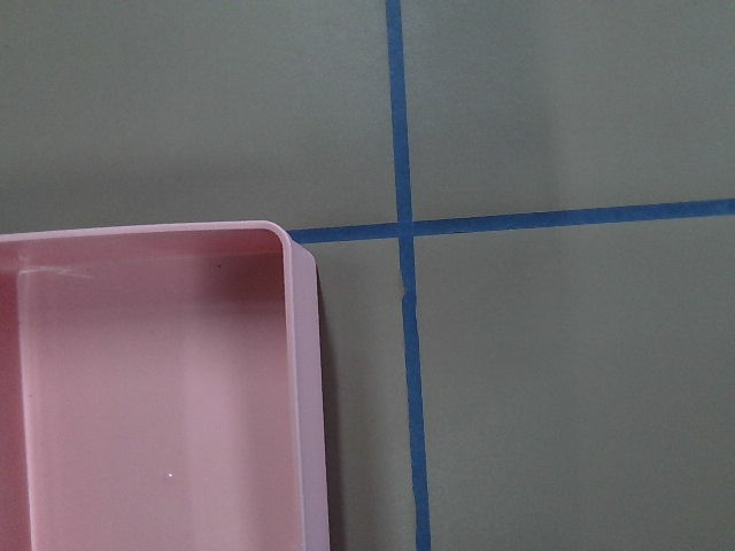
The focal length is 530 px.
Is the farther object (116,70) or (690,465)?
(116,70)

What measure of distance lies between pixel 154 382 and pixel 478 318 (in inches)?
9.23

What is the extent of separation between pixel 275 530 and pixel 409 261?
0.696 feet

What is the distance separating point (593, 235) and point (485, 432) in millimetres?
151

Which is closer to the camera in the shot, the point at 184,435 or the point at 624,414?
the point at 624,414

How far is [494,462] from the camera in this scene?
0.361 metres

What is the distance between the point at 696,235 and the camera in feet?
1.139

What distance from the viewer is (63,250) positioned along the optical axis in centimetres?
33.2

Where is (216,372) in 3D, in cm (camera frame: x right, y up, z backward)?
(-10.8, -7.0, -37.8)

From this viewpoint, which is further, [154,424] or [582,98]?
[154,424]

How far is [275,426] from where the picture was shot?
37.4 centimetres

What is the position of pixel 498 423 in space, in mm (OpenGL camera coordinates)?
(88, -101, -360)

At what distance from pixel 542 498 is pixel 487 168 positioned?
226 mm

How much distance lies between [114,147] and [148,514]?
0.877 feet

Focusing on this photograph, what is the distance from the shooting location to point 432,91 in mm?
363

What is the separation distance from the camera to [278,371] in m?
0.374

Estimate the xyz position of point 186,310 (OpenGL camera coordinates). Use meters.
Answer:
(-0.130, -0.026, -0.380)

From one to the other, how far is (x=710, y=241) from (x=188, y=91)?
1.215 feet

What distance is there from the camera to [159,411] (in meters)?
0.382

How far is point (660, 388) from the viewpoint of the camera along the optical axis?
35.0 centimetres

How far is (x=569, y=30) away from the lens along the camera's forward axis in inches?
13.94
